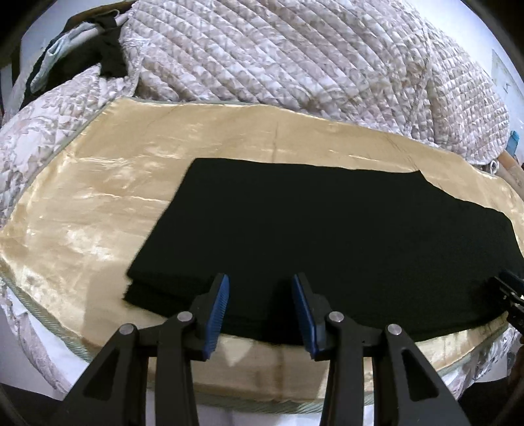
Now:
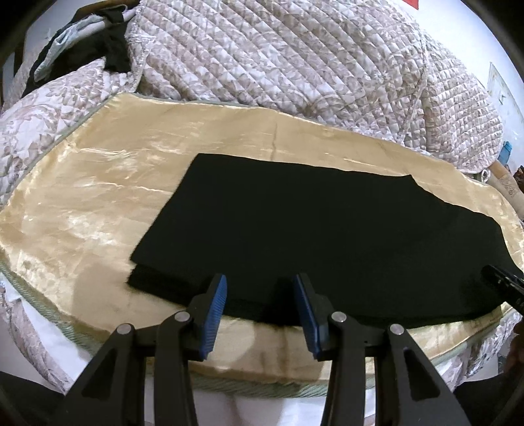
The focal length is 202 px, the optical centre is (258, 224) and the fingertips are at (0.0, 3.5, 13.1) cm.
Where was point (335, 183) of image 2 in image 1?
[339, 182]
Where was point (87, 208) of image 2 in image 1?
[85, 221]
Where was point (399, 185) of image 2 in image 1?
[406, 182]
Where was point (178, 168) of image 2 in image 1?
[176, 174]
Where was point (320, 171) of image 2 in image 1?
[323, 171]
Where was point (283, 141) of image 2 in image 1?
[285, 139]
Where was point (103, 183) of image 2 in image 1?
[100, 195]
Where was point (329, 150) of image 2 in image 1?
[334, 147]
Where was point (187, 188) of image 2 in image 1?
[185, 194]
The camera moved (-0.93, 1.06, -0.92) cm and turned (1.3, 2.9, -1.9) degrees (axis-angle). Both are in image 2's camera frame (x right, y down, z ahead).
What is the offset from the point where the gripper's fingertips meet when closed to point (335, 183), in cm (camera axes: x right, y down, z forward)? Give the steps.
Match in image 1: (339, 182)
Lens distortion: small
With the camera's turn undone = (339, 182) rotated by (-1.3, -2.9, 1.9) degrees = (328, 190)
Disparity in x = 328 - 335 = -7 px, too small to triangulate
Depth by eye: about 21.4 cm
Right of the camera: about 8.7 cm
Down from the camera: about -4.8 cm
Offset = (right, down, depth) - fingertips = (8.7, -4.8, 21.4) - (0.0, 3.5, 13.1) = (8.7, -8.3, 8.3) cm
Between the fingers? no
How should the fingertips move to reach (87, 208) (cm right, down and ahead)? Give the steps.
Match in image 1: (85, 221)
Lens distortion: too large to triangulate
Depth by eye: about 14.9 cm
Right of the camera: about -17.4 cm
Down from the camera: about -1.7 cm
Offset = (right, down, depth) - fingertips = (-17.4, -1.7, 14.9) - (0.0, 3.5, 13.1) = (-17.4, -5.2, 1.8) cm
Between the fingers? no
